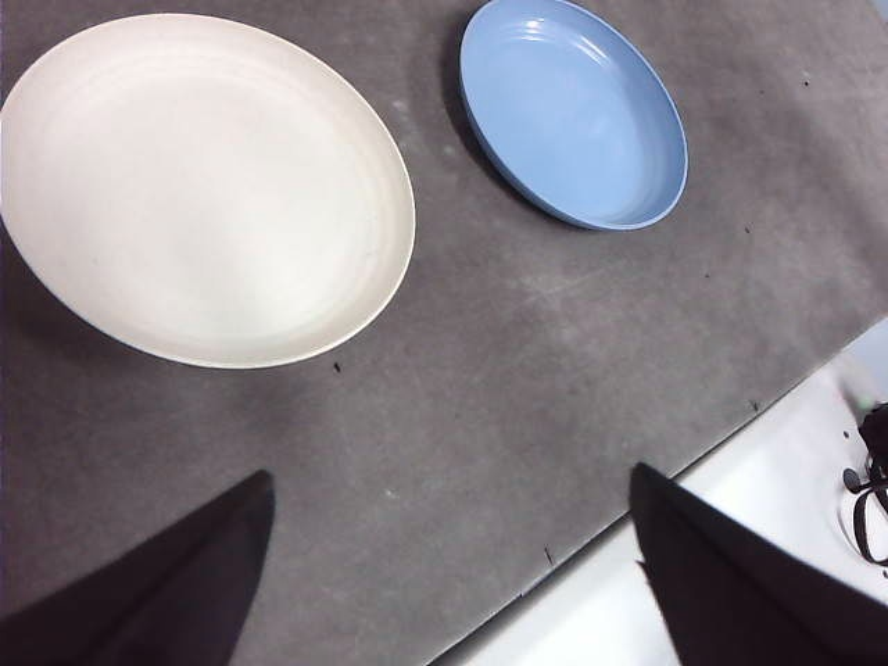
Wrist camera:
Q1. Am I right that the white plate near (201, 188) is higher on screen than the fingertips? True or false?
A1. True.

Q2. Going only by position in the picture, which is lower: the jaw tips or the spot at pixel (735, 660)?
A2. In the picture, the spot at pixel (735, 660) appears lower than the jaw tips.

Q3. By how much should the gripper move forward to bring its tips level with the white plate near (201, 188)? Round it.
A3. The white plate near (201, 188) is 24 cm ahead.

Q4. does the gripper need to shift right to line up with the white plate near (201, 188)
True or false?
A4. false

